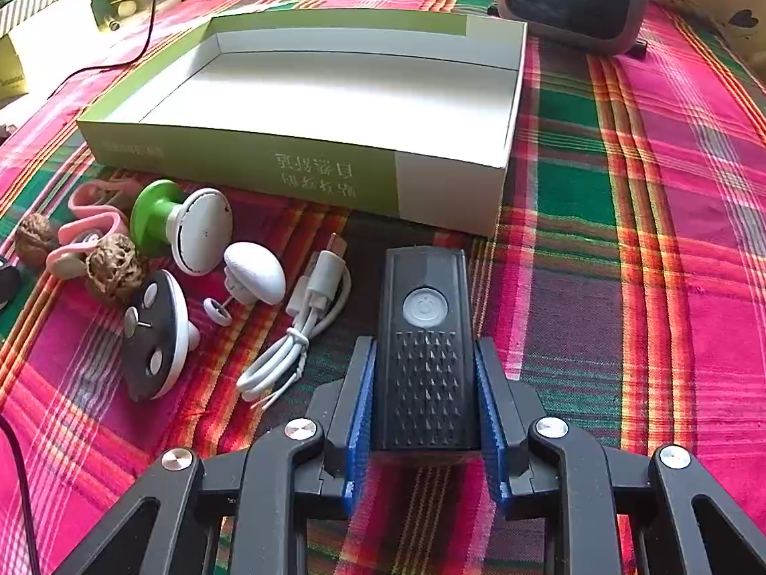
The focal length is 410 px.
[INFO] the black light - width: 27 millimetres
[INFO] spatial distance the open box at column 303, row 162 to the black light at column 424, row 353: 87 millimetres
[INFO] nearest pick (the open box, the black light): the black light
